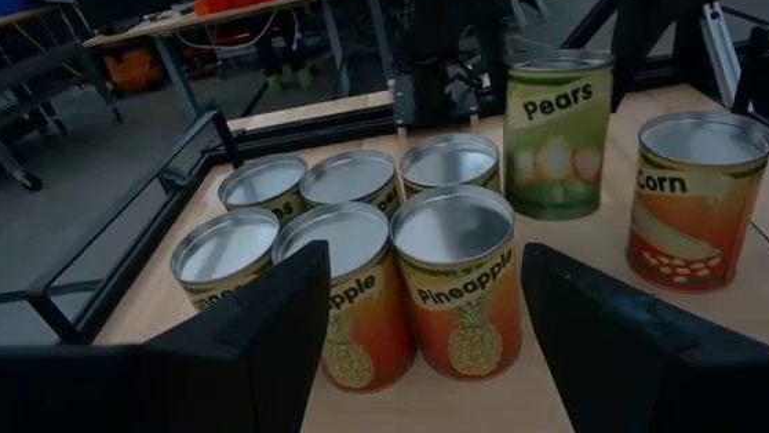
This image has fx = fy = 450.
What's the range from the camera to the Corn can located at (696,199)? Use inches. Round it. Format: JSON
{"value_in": 10}
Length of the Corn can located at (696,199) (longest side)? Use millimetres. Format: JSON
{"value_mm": 116}
